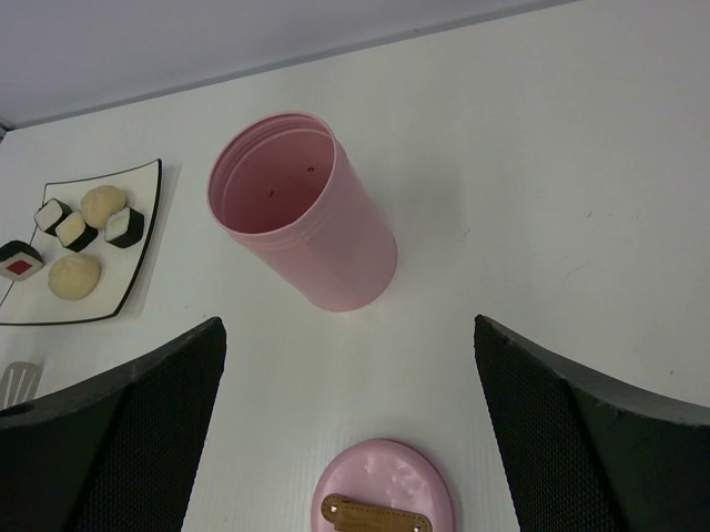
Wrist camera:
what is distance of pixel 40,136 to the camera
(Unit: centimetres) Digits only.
73.7
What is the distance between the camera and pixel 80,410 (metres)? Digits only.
0.074
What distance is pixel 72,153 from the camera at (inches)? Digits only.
26.9
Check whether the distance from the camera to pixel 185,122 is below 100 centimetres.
yes
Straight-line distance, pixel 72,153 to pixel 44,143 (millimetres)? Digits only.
90
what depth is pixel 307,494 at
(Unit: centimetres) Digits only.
35.3
